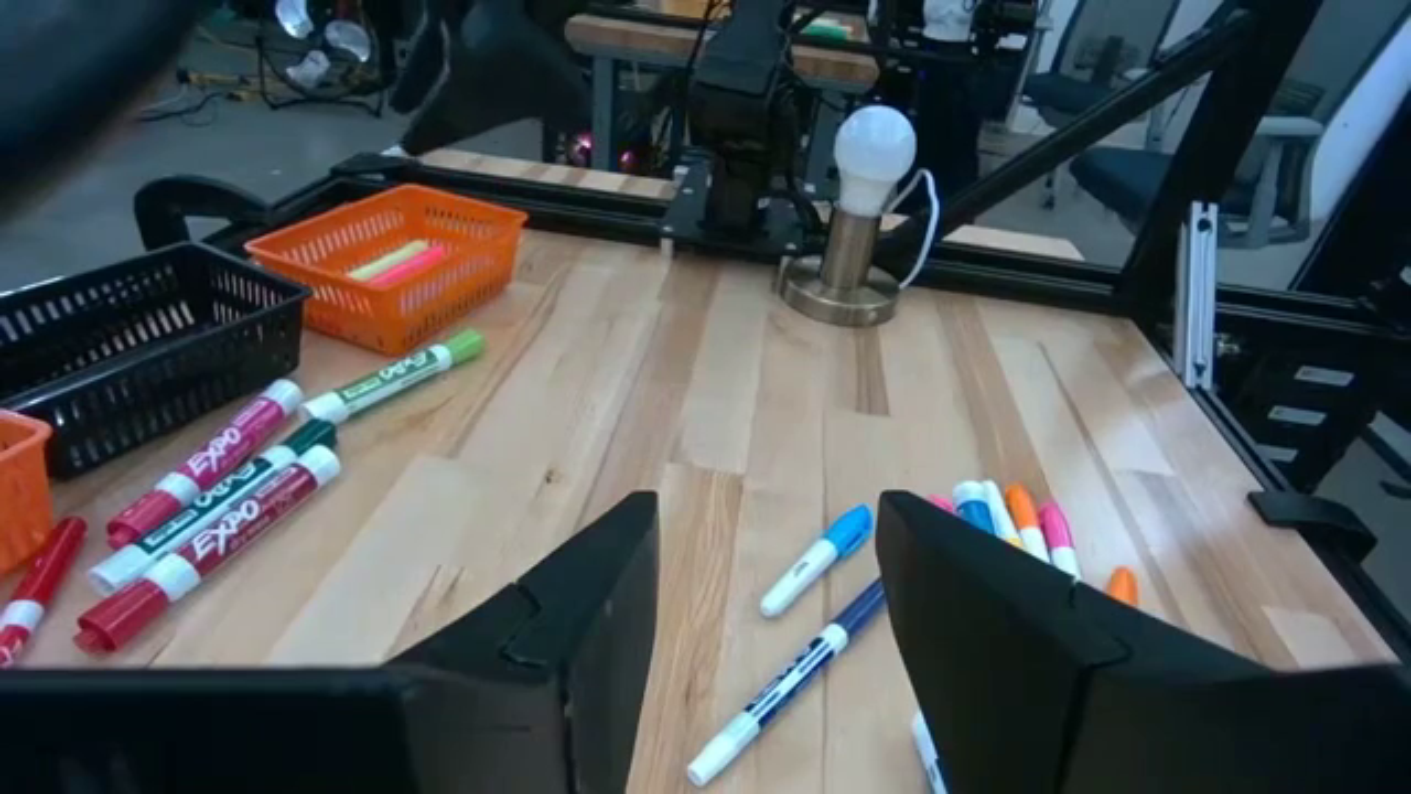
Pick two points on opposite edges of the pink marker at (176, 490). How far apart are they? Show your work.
Physical size ~ 11.5 cm
Edge pixels: (112, 546), (296, 389)
Size in pixels = sqrt((296 - 112)**2 + (546 - 389)**2) = 242 px
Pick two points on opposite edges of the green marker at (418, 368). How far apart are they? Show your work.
Physical size ~ 11.5 cm
Edge pixels: (311, 417), (482, 340)
Size in pixels = sqrt((482 - 311)**2 + (417 - 340)**2) = 188 px
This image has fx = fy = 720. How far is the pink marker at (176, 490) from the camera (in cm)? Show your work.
Distance from the camera = focal length * physical size / size in pixels = 720 * 11.5 / 242 = 34.2 cm
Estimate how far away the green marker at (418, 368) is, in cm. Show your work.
Distance from the camera = focal length * physical size / size in pixels = 720 * 11.5 / 188 = 44.0 cm
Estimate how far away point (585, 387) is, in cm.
45.3
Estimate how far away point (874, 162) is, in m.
0.513
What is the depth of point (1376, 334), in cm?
60.1
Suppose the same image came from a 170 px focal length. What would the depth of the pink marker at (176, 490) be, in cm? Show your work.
Distance from the camera = focal length * physical size / size in pixels = 170 * 11.5 / 242 = 8.1 cm
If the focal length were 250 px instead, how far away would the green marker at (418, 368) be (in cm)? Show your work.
Distance from the camera = focal length * physical size / size in pixels = 250 * 11.5 / 188 = 15.3 cm
